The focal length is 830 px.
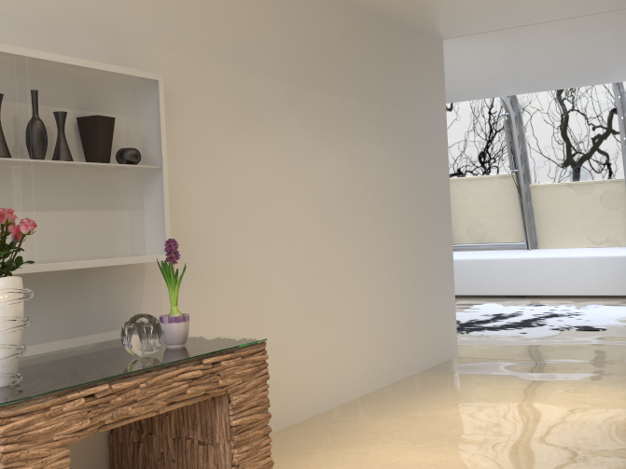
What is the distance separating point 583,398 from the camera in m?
5.53

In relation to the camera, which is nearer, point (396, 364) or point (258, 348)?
point (258, 348)

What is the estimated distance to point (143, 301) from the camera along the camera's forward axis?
420cm

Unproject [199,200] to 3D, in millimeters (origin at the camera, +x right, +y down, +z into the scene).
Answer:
(-624, -190, 4583)

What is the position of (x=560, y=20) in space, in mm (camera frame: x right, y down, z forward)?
(2107, -1821, 6939)

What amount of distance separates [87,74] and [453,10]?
11.9 ft

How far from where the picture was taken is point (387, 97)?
21.4ft

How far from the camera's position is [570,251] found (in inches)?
481

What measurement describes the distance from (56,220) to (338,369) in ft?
8.95

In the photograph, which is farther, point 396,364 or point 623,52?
point 623,52

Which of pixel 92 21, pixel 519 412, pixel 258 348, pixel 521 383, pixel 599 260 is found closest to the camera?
pixel 258 348

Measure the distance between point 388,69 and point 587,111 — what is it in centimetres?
625

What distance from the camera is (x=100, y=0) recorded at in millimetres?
4023

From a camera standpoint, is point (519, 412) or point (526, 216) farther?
point (526, 216)

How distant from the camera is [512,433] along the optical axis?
4751 millimetres

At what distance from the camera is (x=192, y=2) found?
4590 millimetres

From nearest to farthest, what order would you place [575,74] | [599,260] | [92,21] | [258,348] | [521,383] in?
[258,348] → [92,21] → [521,383] → [575,74] → [599,260]

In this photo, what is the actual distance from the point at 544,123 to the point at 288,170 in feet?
25.8

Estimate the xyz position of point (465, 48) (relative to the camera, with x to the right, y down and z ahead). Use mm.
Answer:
(1475, -1800, 7939)

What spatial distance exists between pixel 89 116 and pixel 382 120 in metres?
3.15

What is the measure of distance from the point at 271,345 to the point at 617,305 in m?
7.25

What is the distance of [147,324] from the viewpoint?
3.35m

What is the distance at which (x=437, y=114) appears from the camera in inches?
288
